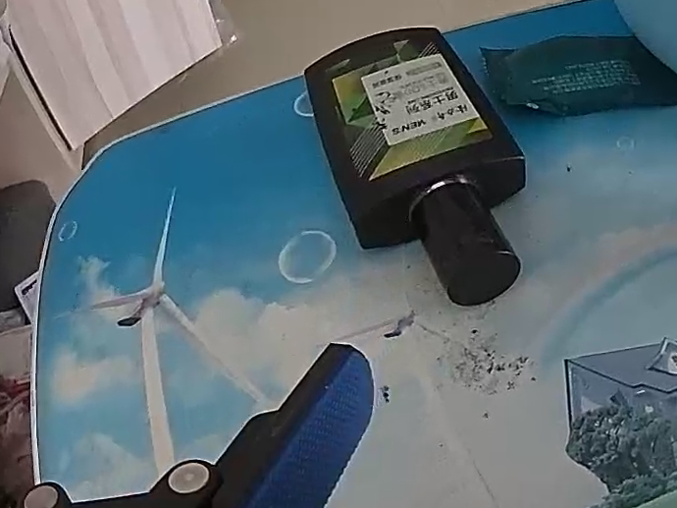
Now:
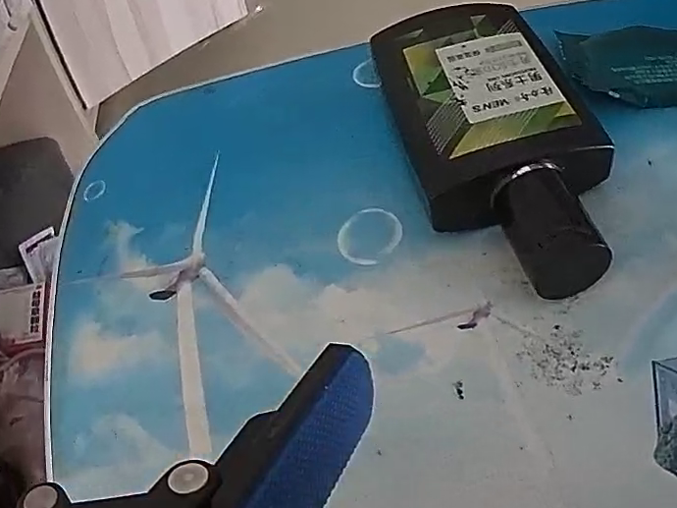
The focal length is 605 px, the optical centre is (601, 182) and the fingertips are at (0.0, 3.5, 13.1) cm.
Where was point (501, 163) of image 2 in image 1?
[418, 180]
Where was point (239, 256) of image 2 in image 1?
[195, 283]
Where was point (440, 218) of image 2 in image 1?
[366, 236]
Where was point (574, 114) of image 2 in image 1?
[486, 129]
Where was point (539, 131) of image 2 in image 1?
[452, 147]
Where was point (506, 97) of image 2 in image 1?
[424, 118]
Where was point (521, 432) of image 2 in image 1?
[441, 431]
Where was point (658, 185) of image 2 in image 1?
[576, 190]
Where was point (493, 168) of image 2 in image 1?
[409, 186]
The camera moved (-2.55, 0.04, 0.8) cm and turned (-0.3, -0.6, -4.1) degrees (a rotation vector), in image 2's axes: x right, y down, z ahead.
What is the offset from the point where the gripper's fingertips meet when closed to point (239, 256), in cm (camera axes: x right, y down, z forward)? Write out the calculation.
Match in image 1: (195, 283)
Lens distortion: too large to triangulate
Estimated depth ≈ 16.0 cm
Right of the camera ≈ -11.1 cm
Down from the camera ≈ 2.3 cm
Offset = (right, down, depth) − fingertips = (-11.1, 2.3, 16.0) − (0.0, 3.5, 13.1) = (-11.1, -1.2, 2.9) cm
Would closing now pinch that exact spot? no
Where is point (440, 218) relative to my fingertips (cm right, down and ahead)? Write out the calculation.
Match in image 1: (366, 236)
Lens distortion: too large to triangulate
Estimated depth ≈ 16.7 cm
Right of the camera ≈ -4.6 cm
Down from the camera ≈ 1.0 cm
Offset = (right, down, depth) − fingertips = (-4.6, 1.0, 16.7) − (0.0, 3.5, 13.1) = (-4.6, -2.5, 3.6) cm
Would closing now pinch that exact spot? no
